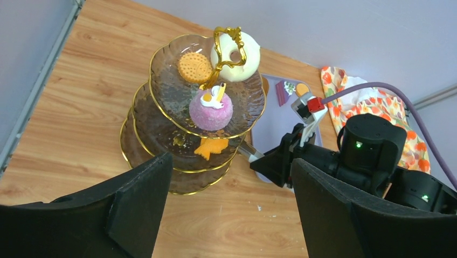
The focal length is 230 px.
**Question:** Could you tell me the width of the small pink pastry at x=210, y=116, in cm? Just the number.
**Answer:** 5.5

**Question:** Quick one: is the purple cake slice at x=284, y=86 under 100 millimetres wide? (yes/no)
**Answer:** Yes

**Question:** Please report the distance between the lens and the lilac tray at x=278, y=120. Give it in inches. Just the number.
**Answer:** 25.1

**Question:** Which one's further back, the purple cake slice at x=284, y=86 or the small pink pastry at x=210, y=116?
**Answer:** purple cake slice

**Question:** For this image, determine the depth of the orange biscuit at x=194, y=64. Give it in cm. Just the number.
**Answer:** 32.0

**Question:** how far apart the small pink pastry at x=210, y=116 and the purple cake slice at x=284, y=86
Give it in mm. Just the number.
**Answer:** 419

